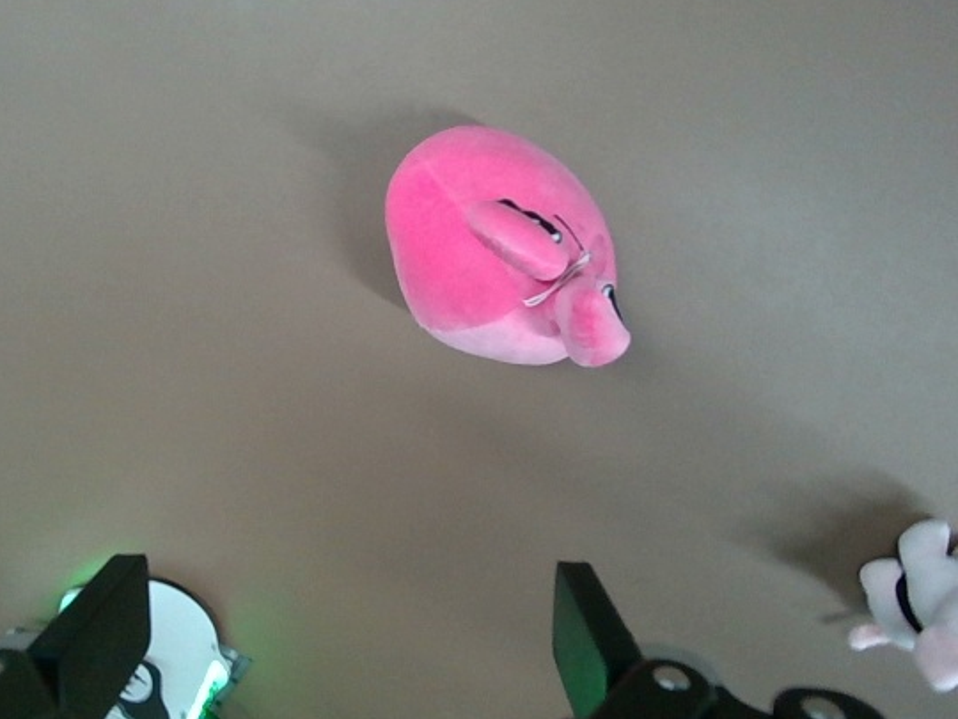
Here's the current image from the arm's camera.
Input: Going 17 inches along the direction the fingers point: short of the pink toy @ <502, 251> still? (yes/no)
Output: No
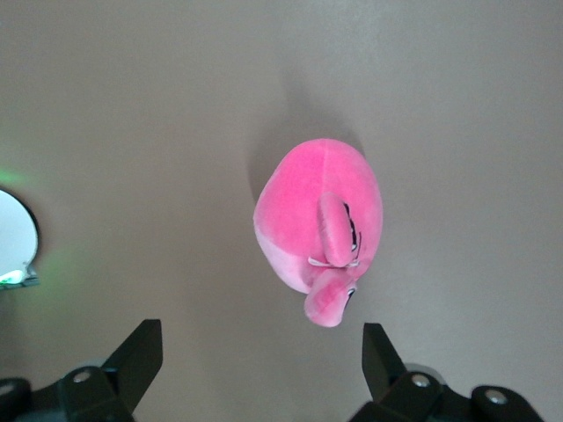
Input: Going 2 inches along the direction the fingers point: short of the pink toy still? (yes/no)
Output: Yes
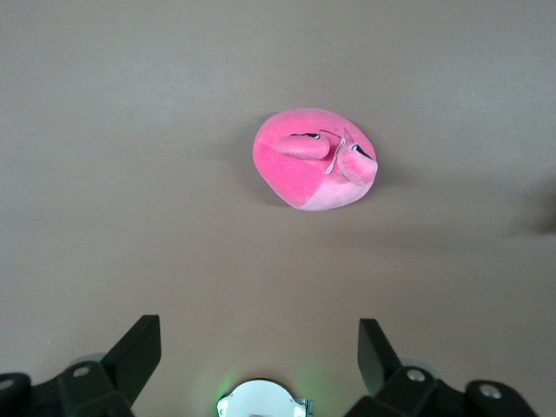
Input: Going 7 inches along the direction the fingers point: short of the pink toy still? (yes/no)
Output: Yes
